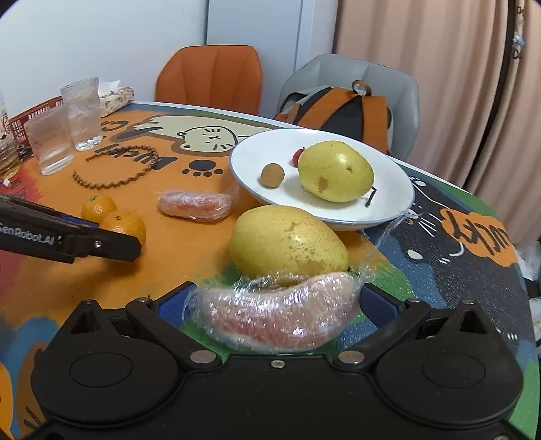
**Question:** what is distance between pixel 87,153 and pixel 258,287
I need it in inches. Digits only.
**Answer:** 16.2

**Question:** what is distance between pixel 106,170 and pixel 165,222
I need it in inches. Digits only.
**Answer:** 6.7

**Question:** what is distance between pixel 214,104 and pixel 355,94
I need it in inches. Digits only.
**Answer:** 25.2

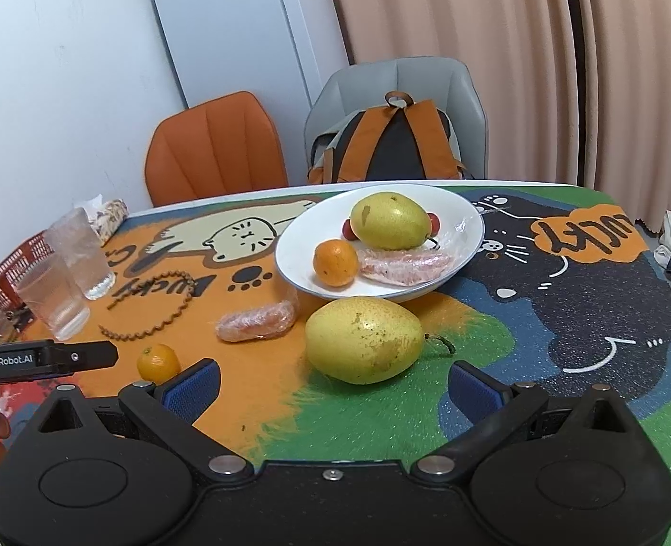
**Question:** what is distance between pixel 492,361 and pixel 450,253
I need it in inches. Digits only.
**Answer:** 4.4

**Question:** what is distance between pixel 298,199 and pixel 202,250
I need it in inches. Digits only.
**Answer:** 6.6

**Question:** what is distance between pixel 420,257 and pixel 270,200
I need it in inches. Digits only.
**Answer:** 13.4

